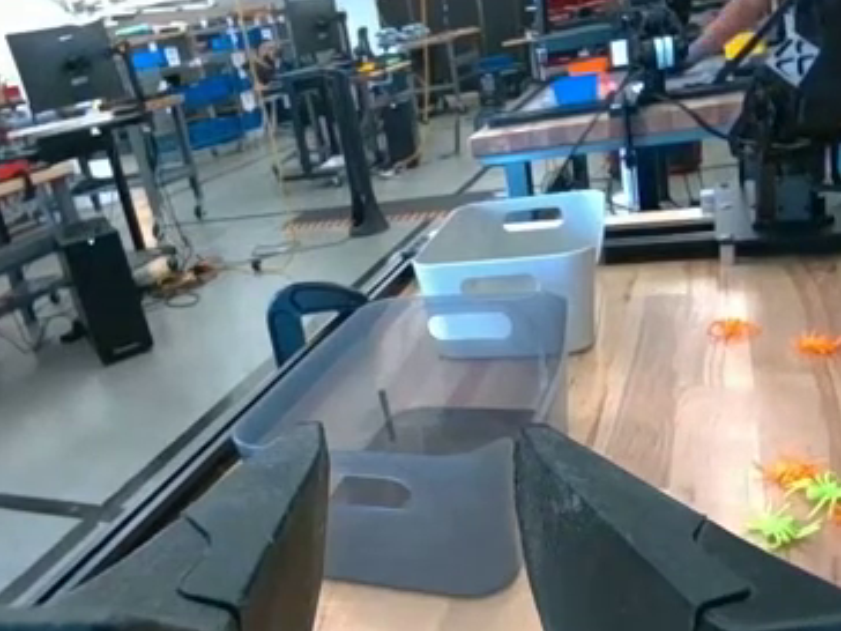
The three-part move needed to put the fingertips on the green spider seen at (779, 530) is 18.4 centimeters right, 14.9 centimeters down and 19.8 centimeters forward.
